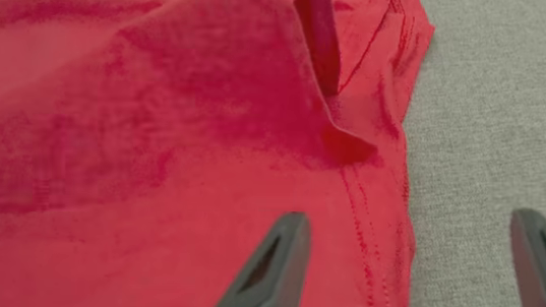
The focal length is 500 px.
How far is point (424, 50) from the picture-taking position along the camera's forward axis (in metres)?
0.248

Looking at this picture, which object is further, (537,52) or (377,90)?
(537,52)

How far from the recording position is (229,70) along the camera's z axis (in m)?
0.195

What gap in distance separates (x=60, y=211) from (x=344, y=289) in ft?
0.357

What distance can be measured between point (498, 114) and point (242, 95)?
4.36 inches

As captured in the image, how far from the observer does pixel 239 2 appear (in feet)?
0.591

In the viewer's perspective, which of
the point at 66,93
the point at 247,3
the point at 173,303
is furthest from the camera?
the point at 66,93

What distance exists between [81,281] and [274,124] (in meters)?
0.084

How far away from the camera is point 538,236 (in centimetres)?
8.7

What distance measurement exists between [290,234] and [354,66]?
15.0 cm

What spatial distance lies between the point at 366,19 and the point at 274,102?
0.321 ft

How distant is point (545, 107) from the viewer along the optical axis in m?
0.208

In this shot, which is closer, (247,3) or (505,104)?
(247,3)

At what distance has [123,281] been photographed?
17.3 cm

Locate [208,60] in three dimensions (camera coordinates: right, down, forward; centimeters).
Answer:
(-2.2, -3.4, 19.6)

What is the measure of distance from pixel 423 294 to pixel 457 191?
46 mm

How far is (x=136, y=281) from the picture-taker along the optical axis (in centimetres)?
17.2

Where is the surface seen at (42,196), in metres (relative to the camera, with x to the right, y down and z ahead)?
(-0.079, 0.016, 0.197)

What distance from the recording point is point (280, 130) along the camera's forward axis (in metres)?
0.199

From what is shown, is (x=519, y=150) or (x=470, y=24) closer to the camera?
(x=519, y=150)

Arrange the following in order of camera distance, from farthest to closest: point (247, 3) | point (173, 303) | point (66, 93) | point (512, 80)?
point (512, 80), point (66, 93), point (247, 3), point (173, 303)

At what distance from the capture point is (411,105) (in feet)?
0.735

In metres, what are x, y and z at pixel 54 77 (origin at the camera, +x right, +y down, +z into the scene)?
(-0.076, -0.027, 0.203)
